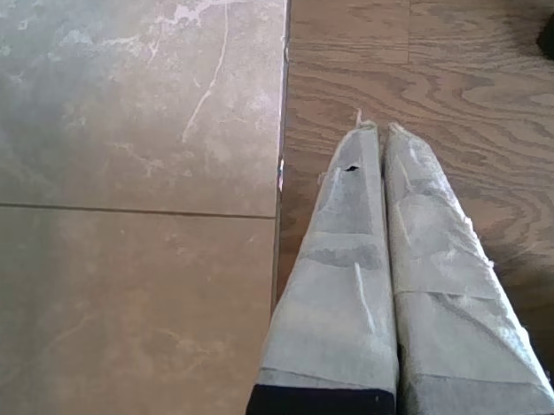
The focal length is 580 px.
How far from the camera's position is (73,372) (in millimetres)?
619

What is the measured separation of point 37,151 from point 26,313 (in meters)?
0.170

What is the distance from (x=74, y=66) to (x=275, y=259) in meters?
0.298

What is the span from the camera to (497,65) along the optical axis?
1.951 feet

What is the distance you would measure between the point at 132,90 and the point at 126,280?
20.0cm

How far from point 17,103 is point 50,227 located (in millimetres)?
139

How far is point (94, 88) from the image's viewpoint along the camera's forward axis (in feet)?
2.037

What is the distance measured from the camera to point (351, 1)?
60.7 cm

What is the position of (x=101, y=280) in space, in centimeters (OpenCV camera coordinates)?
(-18.1, 7.4, 61.6)

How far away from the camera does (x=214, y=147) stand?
2.009 ft

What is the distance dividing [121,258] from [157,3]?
10.90 inches

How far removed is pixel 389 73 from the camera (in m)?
0.604

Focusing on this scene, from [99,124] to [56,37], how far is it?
0.351 ft

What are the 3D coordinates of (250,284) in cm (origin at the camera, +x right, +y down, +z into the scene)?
(-2.6, 7.9, 60.7)

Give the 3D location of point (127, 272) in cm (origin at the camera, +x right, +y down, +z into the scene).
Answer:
(-15.4, 6.7, 61.4)

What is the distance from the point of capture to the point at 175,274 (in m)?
0.611

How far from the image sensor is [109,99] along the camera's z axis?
62.0cm

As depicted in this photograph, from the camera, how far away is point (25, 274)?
2.049ft
